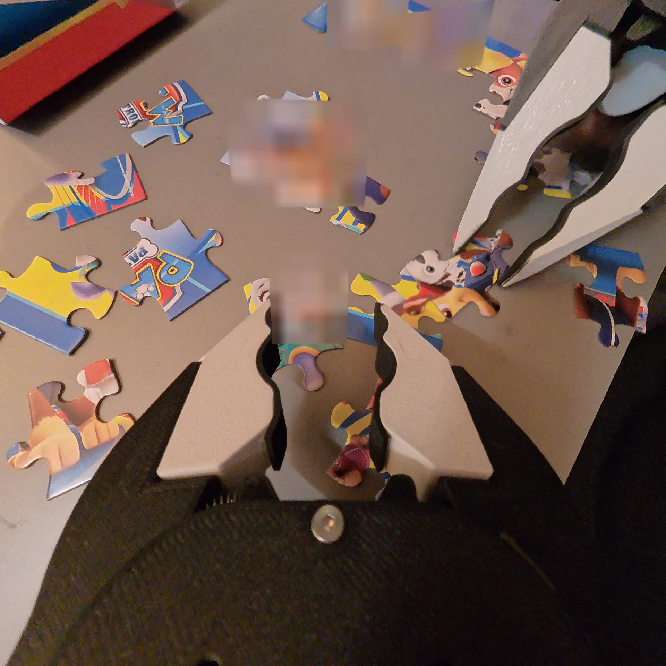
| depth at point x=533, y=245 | 156 millimetres |
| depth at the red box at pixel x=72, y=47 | 197 millimetres |
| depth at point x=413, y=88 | 230 millimetres |
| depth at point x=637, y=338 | 220 millimetres |
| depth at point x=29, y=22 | 179 millimetres |
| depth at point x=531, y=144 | 138 millimetres |
